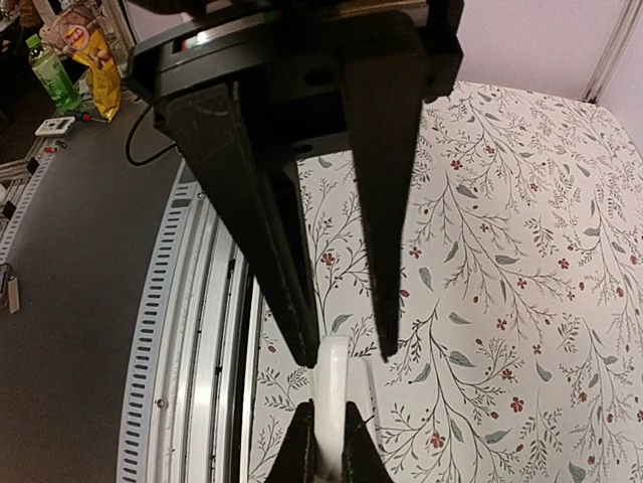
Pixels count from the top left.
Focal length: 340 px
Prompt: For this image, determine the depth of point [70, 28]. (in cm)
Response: 44.6

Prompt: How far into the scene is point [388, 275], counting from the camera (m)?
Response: 0.088

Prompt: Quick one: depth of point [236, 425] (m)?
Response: 0.308

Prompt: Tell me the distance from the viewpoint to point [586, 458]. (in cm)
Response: 24.9

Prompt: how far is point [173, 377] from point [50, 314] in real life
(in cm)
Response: 22.6

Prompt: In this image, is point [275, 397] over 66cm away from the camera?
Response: No.

